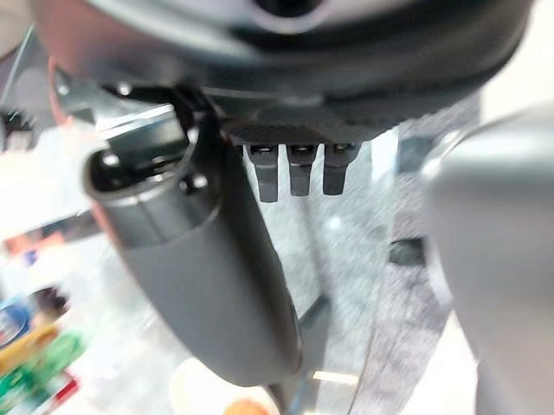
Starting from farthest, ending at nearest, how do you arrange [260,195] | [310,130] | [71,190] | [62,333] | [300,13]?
1. [62,333]
2. [71,190]
3. [260,195]
4. [310,130]
5. [300,13]

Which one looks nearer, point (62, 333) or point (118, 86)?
point (118, 86)

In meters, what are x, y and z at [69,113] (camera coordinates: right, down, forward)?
(-0.040, -0.020, 0.051)

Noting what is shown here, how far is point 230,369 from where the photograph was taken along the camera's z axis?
0.090 metres

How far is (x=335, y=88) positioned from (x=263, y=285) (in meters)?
0.053

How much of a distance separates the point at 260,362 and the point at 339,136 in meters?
0.078

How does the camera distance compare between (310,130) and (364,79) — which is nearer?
(364,79)

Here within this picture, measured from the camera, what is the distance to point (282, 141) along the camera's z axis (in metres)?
0.075

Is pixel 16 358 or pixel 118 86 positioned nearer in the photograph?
pixel 118 86

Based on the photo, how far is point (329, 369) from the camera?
339mm

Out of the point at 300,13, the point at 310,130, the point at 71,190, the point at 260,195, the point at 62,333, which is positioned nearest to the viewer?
the point at 300,13

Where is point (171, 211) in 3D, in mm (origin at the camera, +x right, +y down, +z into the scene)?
(-21, -1, 53)

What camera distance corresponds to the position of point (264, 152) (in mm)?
129

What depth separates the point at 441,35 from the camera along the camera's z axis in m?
0.041

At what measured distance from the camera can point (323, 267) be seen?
0.306 meters

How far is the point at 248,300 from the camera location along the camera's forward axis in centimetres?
7.2

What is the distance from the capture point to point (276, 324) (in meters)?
0.084

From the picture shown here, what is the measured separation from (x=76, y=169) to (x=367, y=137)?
459mm

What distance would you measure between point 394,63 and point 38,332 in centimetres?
74.7

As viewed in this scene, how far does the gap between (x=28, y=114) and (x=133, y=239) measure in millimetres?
514

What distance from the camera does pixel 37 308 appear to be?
47.4 cm

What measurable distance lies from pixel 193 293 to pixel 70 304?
0.617 meters

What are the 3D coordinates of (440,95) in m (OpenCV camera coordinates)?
(0.032, -0.023, 0.050)
